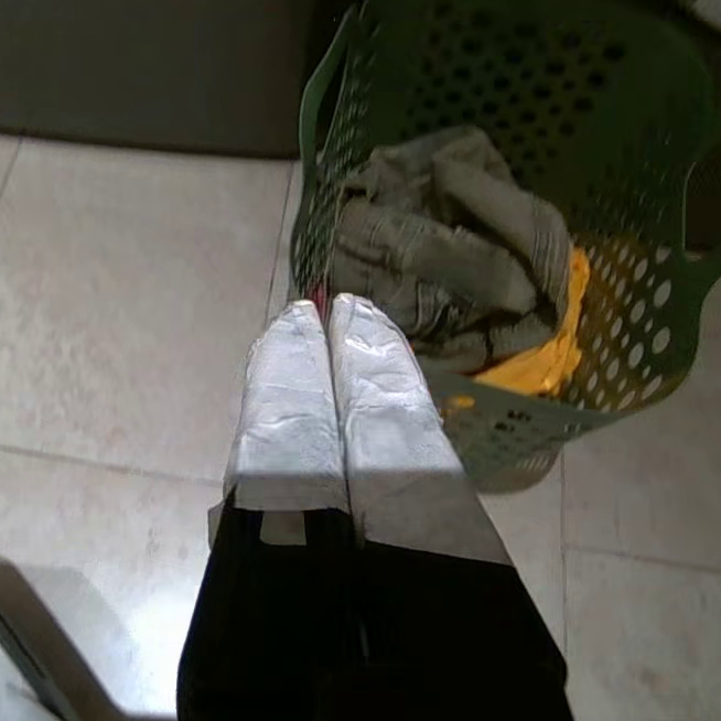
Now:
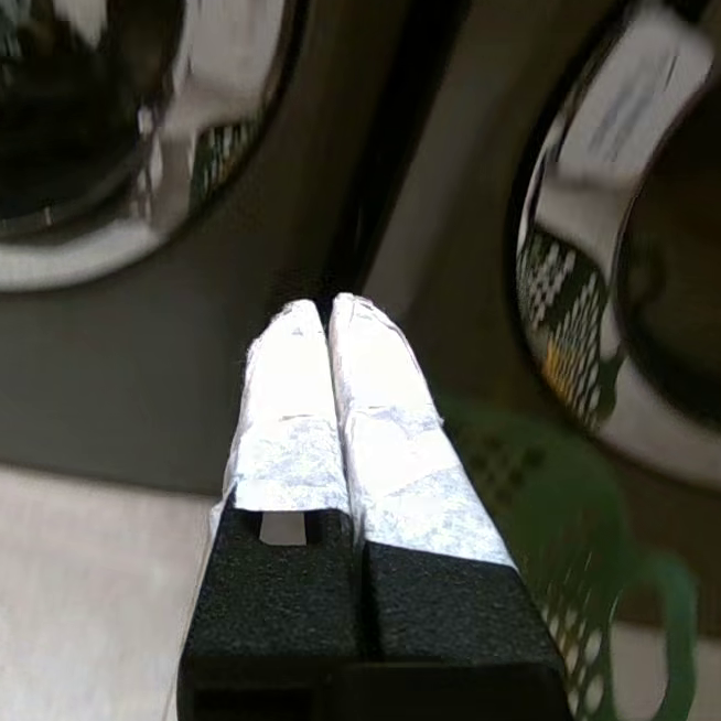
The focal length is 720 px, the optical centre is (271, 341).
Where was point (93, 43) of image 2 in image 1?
out of view
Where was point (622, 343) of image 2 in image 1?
out of view
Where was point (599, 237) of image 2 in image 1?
out of view
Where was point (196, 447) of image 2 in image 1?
[267, 98]
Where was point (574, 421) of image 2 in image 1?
out of view
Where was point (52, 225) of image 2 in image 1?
out of view
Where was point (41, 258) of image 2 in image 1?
out of view
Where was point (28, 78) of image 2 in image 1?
out of view
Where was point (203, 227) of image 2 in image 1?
out of view
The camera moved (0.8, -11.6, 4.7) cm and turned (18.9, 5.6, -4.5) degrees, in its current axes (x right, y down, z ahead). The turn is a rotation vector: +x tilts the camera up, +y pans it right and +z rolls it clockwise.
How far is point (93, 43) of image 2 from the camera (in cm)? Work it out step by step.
In image 1: out of view, so can't triangulate
Depth ≈ 47.4 cm
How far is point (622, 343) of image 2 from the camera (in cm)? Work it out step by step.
In image 1: out of view, so can't triangulate
Depth ≈ 54.3 cm
